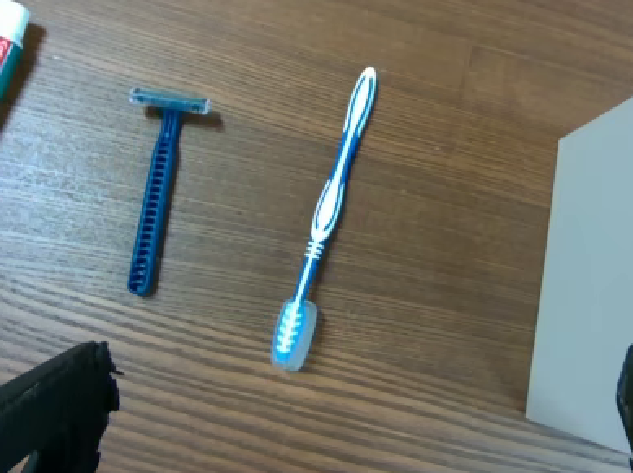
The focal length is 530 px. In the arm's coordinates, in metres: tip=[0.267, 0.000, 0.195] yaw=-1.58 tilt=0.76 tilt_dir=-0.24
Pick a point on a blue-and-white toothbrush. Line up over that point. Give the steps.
Blue-and-white toothbrush: at (296, 319)
Where the gripper would land: (288, 345)
Offset right in the image ~ 0.003 m
Offset up in the image ~ 0.013 m
Image right, in the arm's axes = (cos(yaw), sin(yaw)) = (cos(-1.58), sin(-1.58)) = (-0.009, -1.000)
Image up, in the arm's axes = (-sin(yaw), cos(yaw)) = (1.000, -0.009)
Move = offset right * image right + offset up * image up = 0.003 * (-0.009, -1.000) + 0.013 * (1.000, -0.009) = (0.013, -0.003) m
Goal = tip + move = (0.267, 0.000) + (0.013, -0.003) = (0.280, -0.003) m
Length of the move = sqrt(0.013**2 + (-0.003)**2) = 0.013 m
Lined up before the move (within 0.02 m)? 0.013 < 0.02, so yes
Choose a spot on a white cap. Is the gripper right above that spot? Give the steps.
White cap: at (7, 18)
Where the gripper would land: (288, 345)
Offset right in the image ~ -0.161 m
Offset up in the image ~ 0.169 m
Image right, in the arm's axes = (cos(yaw), sin(yaw)) = (cos(-1.58), sin(-1.58)) = (-0.009, -1.000)
Image up, in the arm's axes = (-sin(yaw), cos(yaw)) = (1.000, -0.009)
Move = offset right * image right + offset up * image up = -0.161 * (-0.009, -1.000) + 0.169 * (1.000, -0.009) = (0.170, 0.159) m
Goal = tip + move = (0.267, 0.000) + (0.170, 0.159) = (0.437, 0.159) m
Length of the move = sqrt(0.170**2 + 0.159**2) = 0.233 m
Lined up (within 0.02 m)? 0.233 >= 0.02, so no
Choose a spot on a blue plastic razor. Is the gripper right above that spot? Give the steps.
Blue plastic razor: at (174, 103)
Where the gripper would land: (288, 345)
Offset right in the image ~ -0.069 m
Offset up in the image ~ 0.130 m
Image right, in the arm's axes = (cos(yaw), sin(yaw)) = (cos(-1.58), sin(-1.58)) = (-0.009, -1.000)
Image up, in the arm's axes = (-sin(yaw), cos(yaw)) = (1.000, -0.009)
Move = offset right * image right + offset up * image up = -0.069 * (-0.009, -1.000) + 0.130 * (1.000, -0.009) = (0.131, 0.068) m
Goal = tip + move = (0.267, 0.000) + (0.131, 0.068) = (0.398, 0.068) m
Length of the move = sqrt(0.131**2 + 0.068**2) = 0.148 m
Lined up (within 0.02 m)? 0.148 >= 0.02, so no
